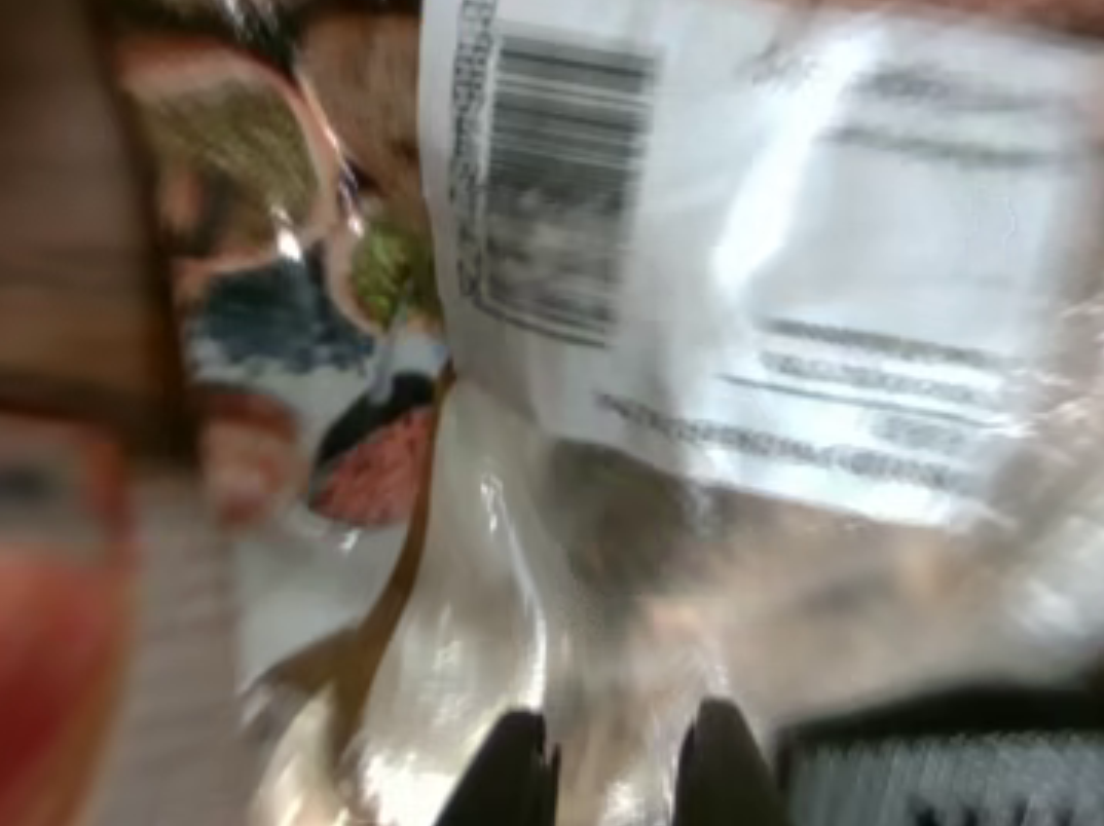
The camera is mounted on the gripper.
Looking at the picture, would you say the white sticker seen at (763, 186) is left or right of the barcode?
Right.
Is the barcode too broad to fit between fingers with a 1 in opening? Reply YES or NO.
NO.
